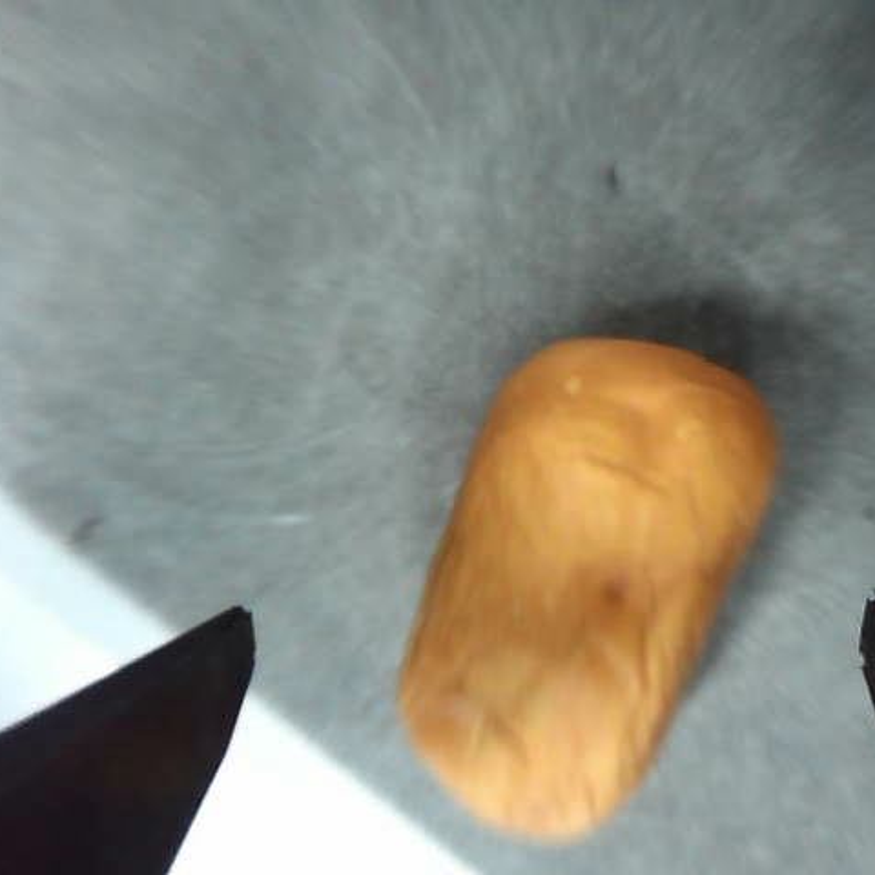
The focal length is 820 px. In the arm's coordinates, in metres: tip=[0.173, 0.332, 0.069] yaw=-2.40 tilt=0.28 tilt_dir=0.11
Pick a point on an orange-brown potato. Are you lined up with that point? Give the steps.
Orange-brown potato: pixel (587, 575)
Where the gripper would land: (562, 632)
Error right in the image ≈ 0.004 m
Error up in the image ≈ 0.012 m
Image right, in the arm's axes = (cos(yaw), sin(yaw)) = (cos(-2.40), sin(-2.40)) = (-0.737, -0.675)
Image up, in the arm's axes = (-sin(yaw), cos(yaw)) = (0.675, -0.737)
Move = error right · image right + error up · image up = 0.004 · (-0.737, -0.675) + 0.012 · (0.675, -0.737) = (0.005, -0.012) m
Target = tip + move = (0.173, 0.332) + (0.005, -0.012) = (0.178, 0.320) m
Distance to move = √(0.005² + (-0.012)²) = 0.013 m
Lined up (within 0.02 m)? 0.013 < 0.02, so yes
